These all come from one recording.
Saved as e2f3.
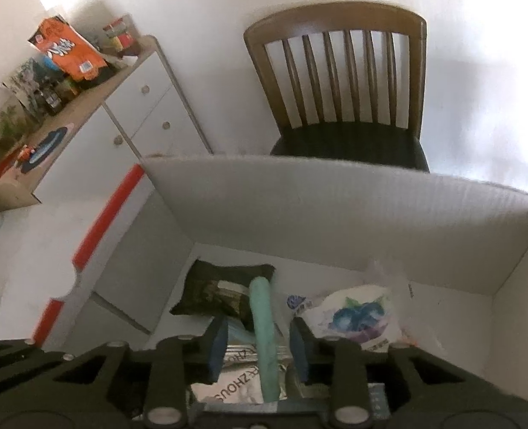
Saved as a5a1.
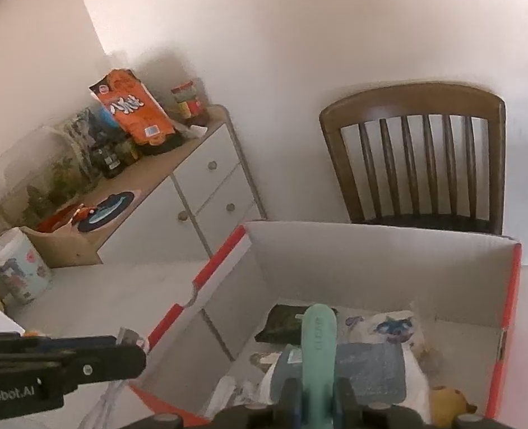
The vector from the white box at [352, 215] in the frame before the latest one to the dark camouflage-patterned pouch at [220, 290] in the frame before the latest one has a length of 0.108m.
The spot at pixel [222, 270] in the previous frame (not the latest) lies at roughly 0.239m from the camera.
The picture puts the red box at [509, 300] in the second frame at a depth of 0.247m.
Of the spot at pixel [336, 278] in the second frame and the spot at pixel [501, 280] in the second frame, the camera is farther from the spot at pixel [336, 278] in the second frame.
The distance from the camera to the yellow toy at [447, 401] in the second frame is 0.261m.
